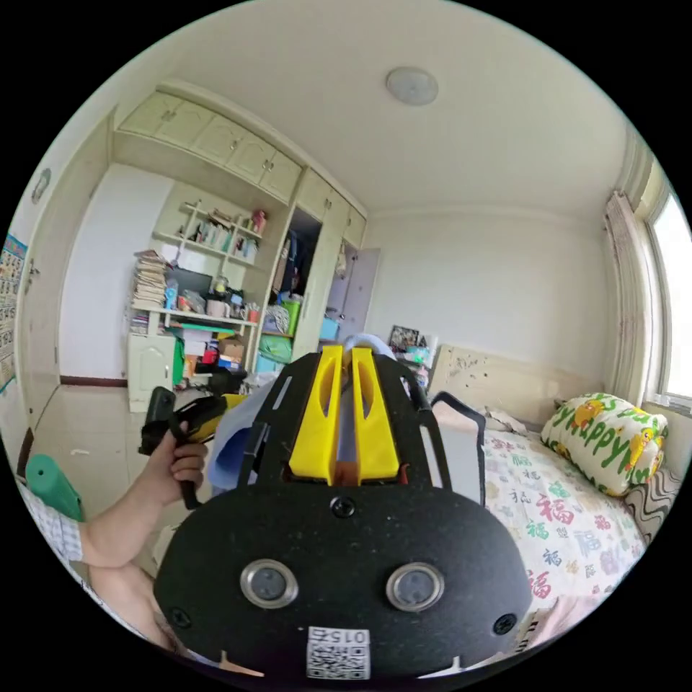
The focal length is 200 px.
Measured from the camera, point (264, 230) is 2.14 meters away.
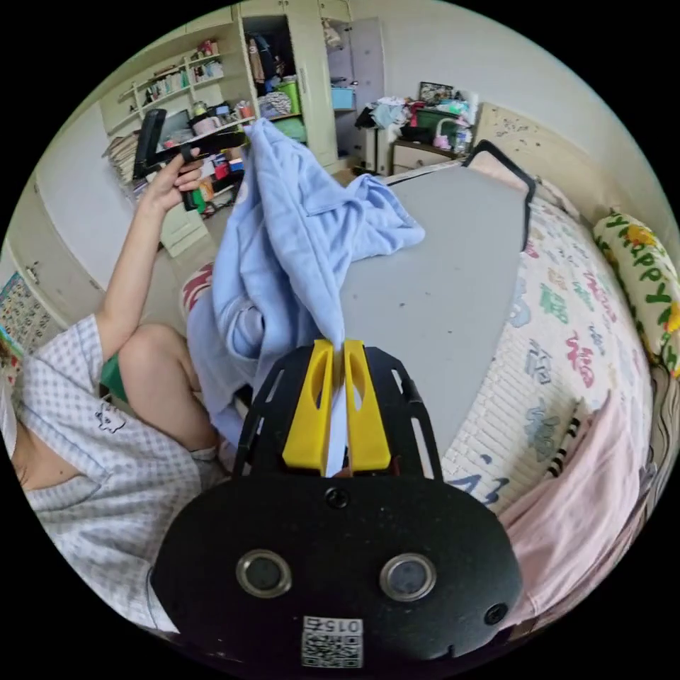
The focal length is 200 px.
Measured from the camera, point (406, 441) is 0.06 meters away.
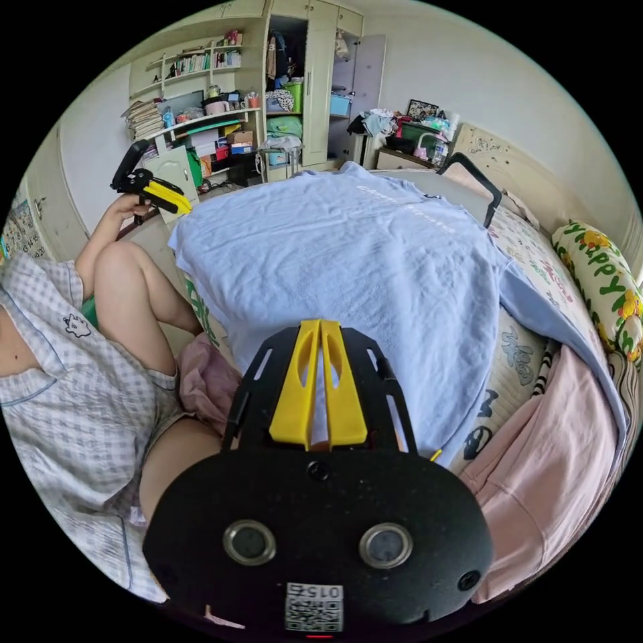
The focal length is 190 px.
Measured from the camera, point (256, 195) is 0.38 meters away.
